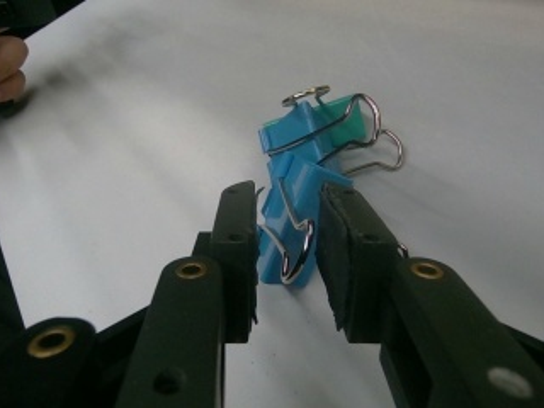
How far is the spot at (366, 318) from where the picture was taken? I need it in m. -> 0.076 meters
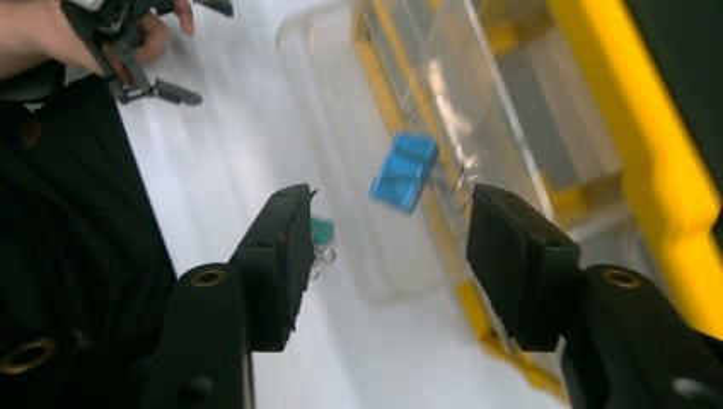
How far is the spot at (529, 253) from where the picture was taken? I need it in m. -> 0.073 meters
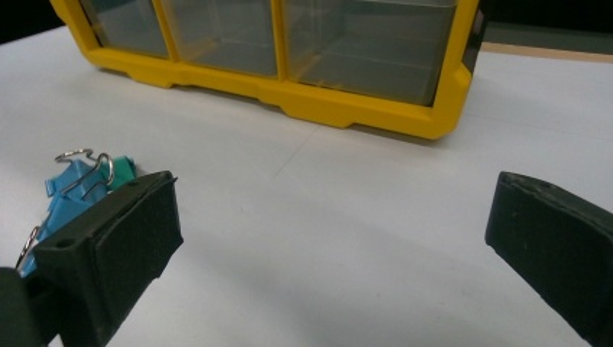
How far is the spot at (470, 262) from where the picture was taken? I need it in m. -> 0.155 meters
